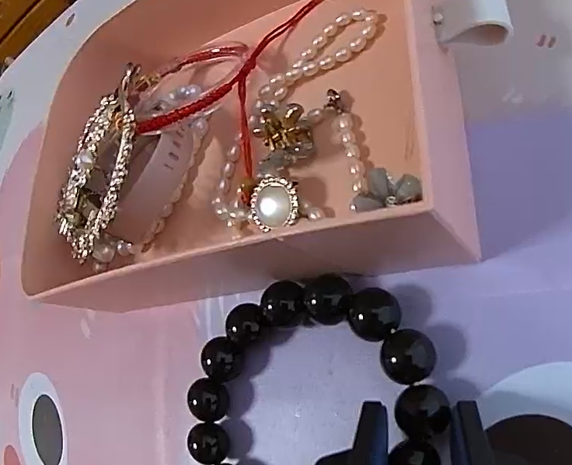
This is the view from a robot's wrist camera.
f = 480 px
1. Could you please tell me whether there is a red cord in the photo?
Yes, there is a red cord in the photo.
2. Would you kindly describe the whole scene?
An open pink box holds a jumble of jewelry, including pearl-like strands, a red cord and sparkly pieces. A curve of shiny black beads lies in front of it on a pink and purple patterned surface. Dark gripper tips seem to be visible at the bottom edge.
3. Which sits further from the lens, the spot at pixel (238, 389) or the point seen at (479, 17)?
spot at pixel (238, 389)
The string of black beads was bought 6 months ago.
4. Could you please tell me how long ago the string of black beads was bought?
6 months ago
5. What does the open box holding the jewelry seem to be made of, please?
It seems to be made of plastic.
